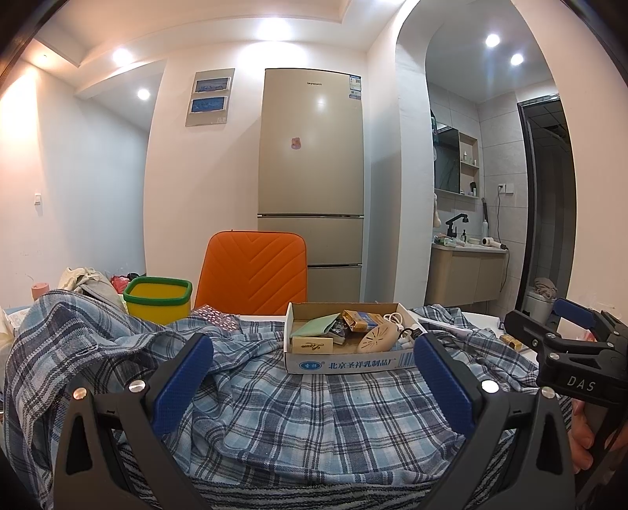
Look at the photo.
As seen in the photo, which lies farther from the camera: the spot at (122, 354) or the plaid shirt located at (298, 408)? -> plaid shirt located at (298, 408)
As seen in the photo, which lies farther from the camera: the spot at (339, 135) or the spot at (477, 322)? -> spot at (339, 135)
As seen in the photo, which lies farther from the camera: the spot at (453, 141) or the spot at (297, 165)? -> spot at (453, 141)
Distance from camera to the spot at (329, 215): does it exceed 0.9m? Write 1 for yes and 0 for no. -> 1
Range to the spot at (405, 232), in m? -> 1.323
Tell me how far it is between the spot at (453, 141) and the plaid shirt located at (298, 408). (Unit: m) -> 2.235
